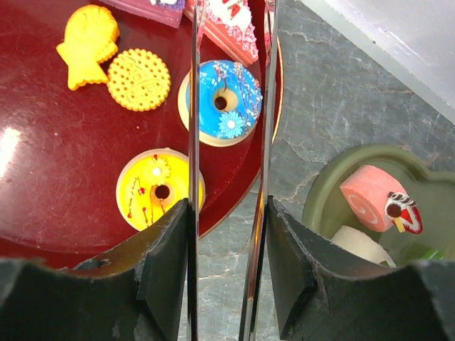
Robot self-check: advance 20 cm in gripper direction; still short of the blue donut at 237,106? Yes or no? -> no
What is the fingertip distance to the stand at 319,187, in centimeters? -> 17.3 cm away.
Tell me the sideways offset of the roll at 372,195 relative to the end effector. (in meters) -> 0.130 m right or so.
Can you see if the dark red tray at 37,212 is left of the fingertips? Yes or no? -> yes
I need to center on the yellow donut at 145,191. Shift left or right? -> The answer is left.
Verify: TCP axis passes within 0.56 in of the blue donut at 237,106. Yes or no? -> no
